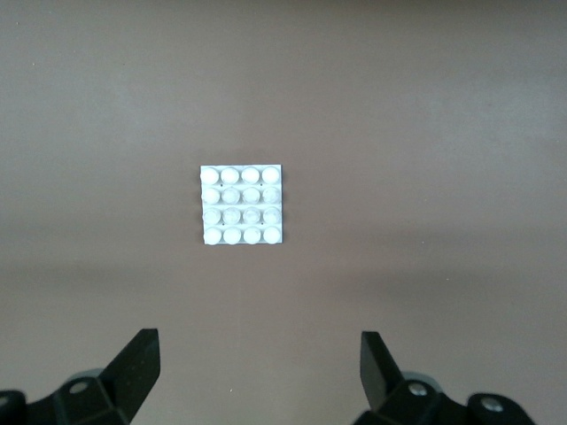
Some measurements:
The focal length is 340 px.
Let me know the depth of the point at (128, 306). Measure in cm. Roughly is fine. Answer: 58
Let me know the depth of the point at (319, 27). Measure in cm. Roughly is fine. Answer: 51
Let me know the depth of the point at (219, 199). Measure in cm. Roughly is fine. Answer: 55
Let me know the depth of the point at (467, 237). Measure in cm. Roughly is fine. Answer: 57
